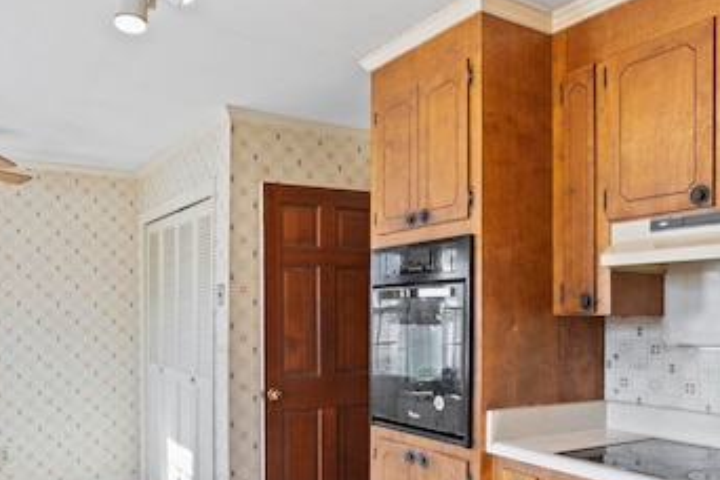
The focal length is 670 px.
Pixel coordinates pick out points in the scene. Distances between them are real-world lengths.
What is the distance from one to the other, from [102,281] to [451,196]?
373 centimetres

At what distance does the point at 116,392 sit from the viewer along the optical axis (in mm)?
5374

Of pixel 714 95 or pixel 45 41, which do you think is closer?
pixel 714 95

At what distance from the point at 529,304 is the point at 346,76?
1.51 metres

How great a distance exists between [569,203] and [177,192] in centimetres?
297

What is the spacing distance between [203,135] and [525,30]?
2.33 meters

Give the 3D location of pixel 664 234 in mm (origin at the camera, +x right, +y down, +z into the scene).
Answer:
(1011, -11, 2267)

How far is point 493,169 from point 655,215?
0.58 meters

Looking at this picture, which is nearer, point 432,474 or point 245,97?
point 432,474

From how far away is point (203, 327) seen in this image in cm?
425

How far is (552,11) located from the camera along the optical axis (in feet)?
8.91

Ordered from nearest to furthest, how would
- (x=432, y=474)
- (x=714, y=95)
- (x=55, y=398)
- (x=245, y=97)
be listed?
(x=714, y=95)
(x=432, y=474)
(x=245, y=97)
(x=55, y=398)

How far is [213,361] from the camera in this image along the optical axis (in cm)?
403

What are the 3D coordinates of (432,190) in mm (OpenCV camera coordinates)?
(288, -188, 2722)

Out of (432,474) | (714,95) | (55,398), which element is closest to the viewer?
(714,95)

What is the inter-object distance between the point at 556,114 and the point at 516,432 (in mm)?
1236

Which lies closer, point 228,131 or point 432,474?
point 432,474

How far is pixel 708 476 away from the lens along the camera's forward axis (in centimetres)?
195

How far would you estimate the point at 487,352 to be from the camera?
2441 millimetres

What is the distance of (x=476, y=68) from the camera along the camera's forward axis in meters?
2.56

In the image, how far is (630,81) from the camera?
8.03 feet

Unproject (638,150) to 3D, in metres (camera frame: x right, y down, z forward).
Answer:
(0.96, -0.30, 2.39)

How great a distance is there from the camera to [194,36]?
2943mm
